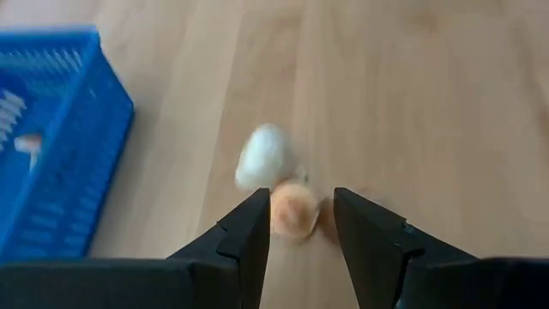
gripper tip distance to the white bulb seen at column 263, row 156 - 3.9 cm
